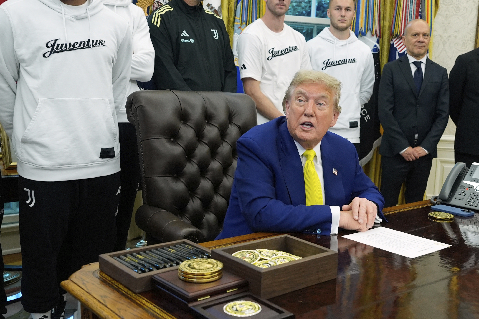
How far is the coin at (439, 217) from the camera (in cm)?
211.4
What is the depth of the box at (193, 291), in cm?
123.9
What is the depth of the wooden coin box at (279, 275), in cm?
137.0
